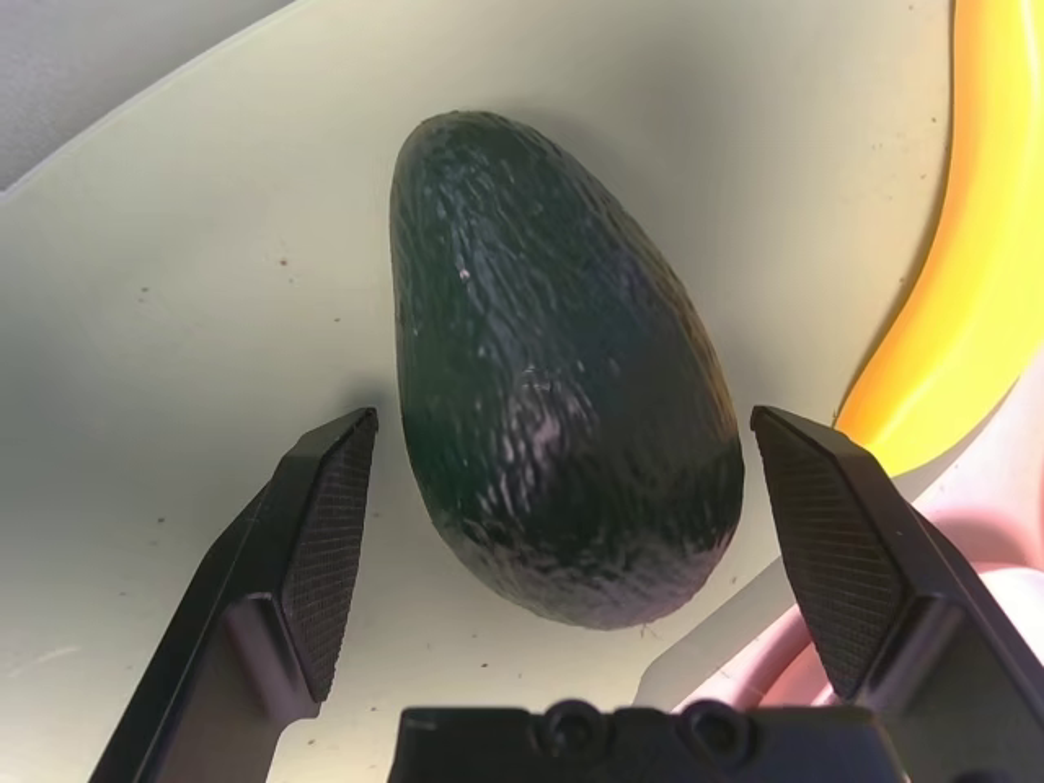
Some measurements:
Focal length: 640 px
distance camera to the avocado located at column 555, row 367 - 10 centimetres.
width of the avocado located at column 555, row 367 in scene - 5 centimetres.
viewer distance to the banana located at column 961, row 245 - 18 centimetres.
